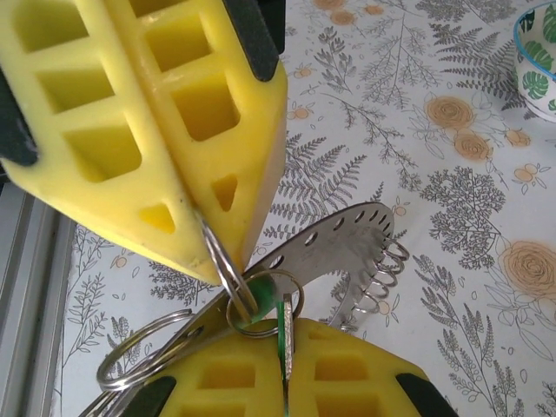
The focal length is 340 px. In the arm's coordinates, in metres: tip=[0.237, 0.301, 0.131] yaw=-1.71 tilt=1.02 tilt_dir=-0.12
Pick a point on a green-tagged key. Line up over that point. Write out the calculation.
Green-tagged key: pixel (285, 334)
Spot straight below the gripper: (290, 384)
Error right in the picture: about 0.001 m
Error up in the picture: about -0.004 m
Picture right, in the arm's axes = (cos(yaw), sin(yaw)) = (cos(-1.71), sin(-1.71)) = (-0.139, -0.990)
Picture up, in the arm's axes = (-sin(yaw), cos(yaw)) = (0.990, -0.139)
Move = error right * picture right + error up * picture up = 0.001 * (-0.139, -0.990) + (-0.004) * (0.990, -0.139) = (-0.004, 0.000) m
Target = tip + move = (0.237, 0.301) + (-0.004, 0.000) = (0.233, 0.301) m
Length of the move = sqrt((-0.004)^2 + 0.000^2) = 0.004 m
Already lined up (within 0.02 m)? 0.004 < 0.02, so yes
